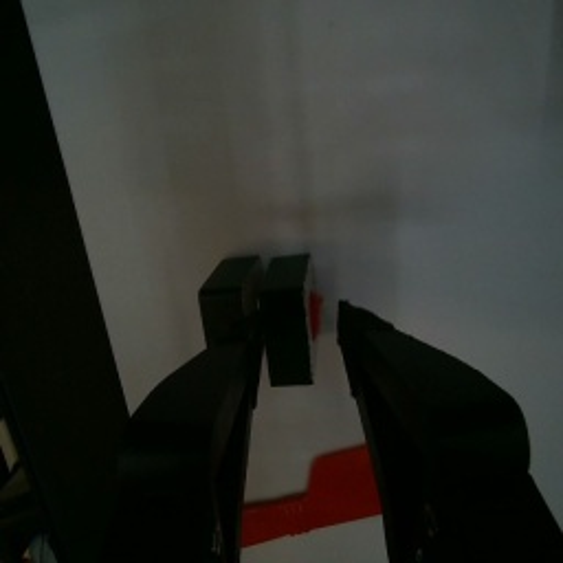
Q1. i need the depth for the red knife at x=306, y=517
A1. 8.8 in

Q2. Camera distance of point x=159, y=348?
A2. 8.1 in

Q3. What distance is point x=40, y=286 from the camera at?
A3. 8.1 in

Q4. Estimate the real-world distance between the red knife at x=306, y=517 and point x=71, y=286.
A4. 7.1 in

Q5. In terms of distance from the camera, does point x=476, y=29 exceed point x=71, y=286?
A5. No

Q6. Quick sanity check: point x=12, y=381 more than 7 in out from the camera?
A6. Yes

